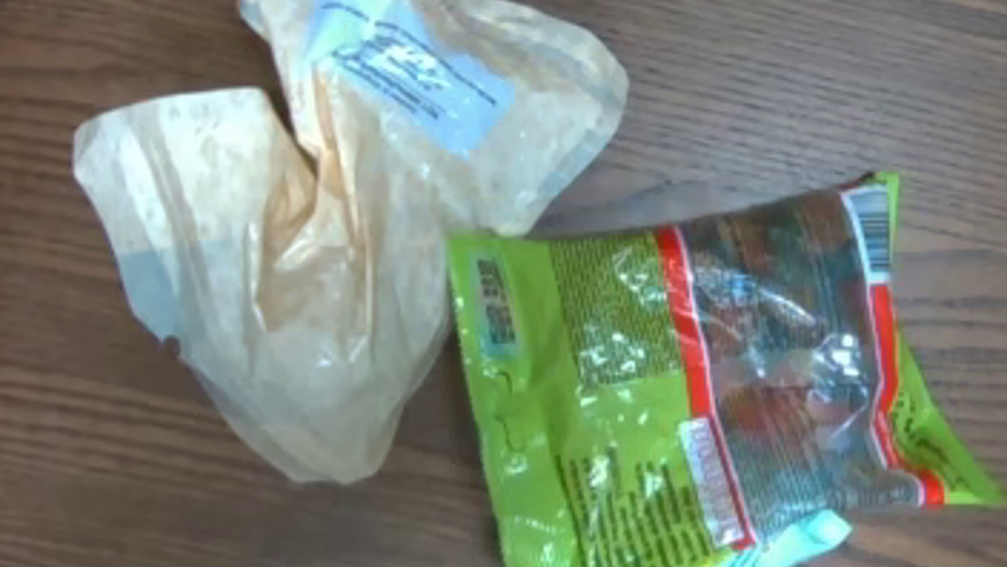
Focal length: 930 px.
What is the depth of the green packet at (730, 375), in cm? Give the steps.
Physical size ≈ 15.7 cm
Edges: (482, 438), (895, 335)
Size in pixels = √((895 − 482)² + (438 − 335)²) = 426 px
Distance from the camera = focal length × physical size ÷ size in pixels = 930 × 15.7 ÷ 426 = 34.3 cm
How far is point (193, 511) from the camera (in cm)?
37.0
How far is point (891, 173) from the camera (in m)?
0.37
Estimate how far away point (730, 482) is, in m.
0.34
